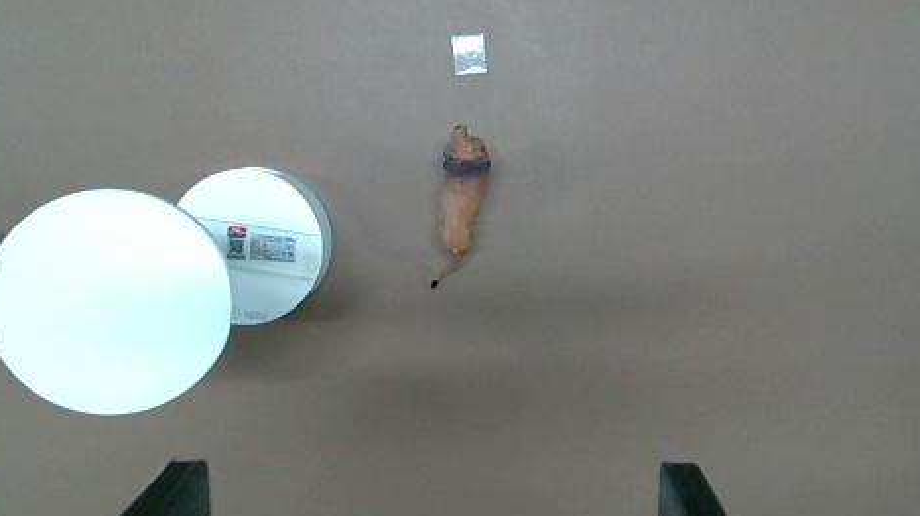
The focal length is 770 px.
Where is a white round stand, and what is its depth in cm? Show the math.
Pixel: (262, 213)
Endpoints: (234, 169), (297, 305)
Size in pixels = √((297 - 234)² + (305 - 169)²) = 150 px
Physical size ≈ 11.1 cm
Distance from the camera = focal length · physical size / size in pixels = 770 · 11.1 / 150 = 57.0 cm
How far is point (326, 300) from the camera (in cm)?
60.6
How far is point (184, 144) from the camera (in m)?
0.595
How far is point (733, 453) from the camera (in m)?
0.617
